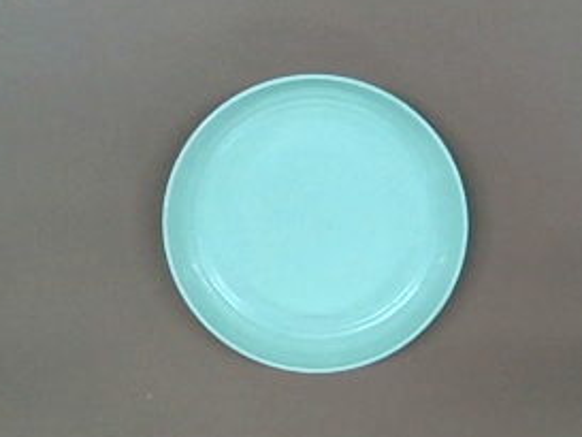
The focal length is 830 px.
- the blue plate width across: 19.8 centimeters
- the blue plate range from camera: 55.6 centimeters
